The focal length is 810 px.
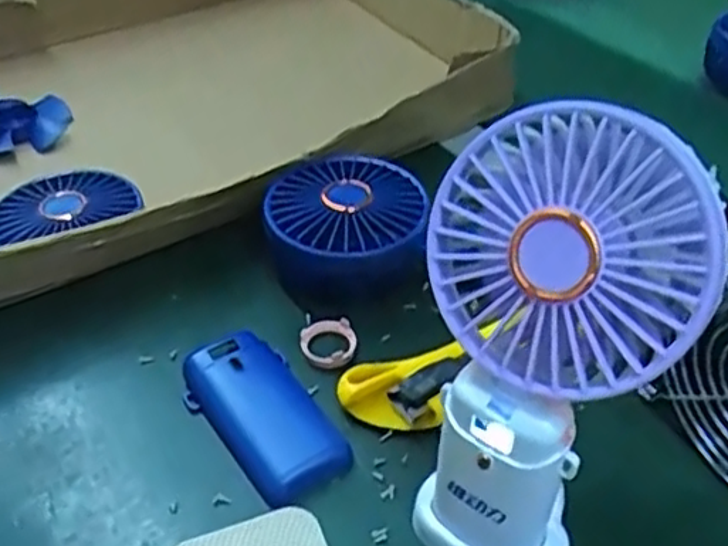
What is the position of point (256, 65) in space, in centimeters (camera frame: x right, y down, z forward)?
(-8.6, -16.6, 65.4)

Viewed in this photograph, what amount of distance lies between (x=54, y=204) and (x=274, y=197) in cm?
13.3

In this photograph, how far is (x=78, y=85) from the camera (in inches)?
25.46

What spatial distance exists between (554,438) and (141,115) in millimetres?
474

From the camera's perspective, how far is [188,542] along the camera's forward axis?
0.331 meters

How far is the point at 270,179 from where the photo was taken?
1.477 ft

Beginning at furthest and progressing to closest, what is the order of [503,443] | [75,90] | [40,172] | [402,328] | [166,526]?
[75,90]
[40,172]
[402,328]
[166,526]
[503,443]

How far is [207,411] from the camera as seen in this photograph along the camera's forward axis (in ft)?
1.244

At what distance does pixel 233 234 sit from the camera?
18.44 inches

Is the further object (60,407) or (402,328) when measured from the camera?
(402,328)

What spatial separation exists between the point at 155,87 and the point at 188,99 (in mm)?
27

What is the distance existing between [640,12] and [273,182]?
0.499m

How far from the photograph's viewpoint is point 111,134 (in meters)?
0.629

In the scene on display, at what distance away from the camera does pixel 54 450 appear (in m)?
0.368

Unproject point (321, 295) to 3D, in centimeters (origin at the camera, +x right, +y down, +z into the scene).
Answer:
(-2.2, 1.2, 42.3)

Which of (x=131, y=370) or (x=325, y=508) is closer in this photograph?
(x=325, y=508)

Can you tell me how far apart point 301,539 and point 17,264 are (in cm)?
19.8

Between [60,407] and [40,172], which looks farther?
[40,172]

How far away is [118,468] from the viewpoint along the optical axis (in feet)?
1.177

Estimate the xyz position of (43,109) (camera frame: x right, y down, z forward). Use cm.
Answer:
(-22.1, -11.3, 56.1)

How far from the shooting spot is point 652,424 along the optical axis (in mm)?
379

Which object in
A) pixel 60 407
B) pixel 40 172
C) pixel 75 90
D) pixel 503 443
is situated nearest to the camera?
pixel 503 443

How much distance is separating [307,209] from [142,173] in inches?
10.29
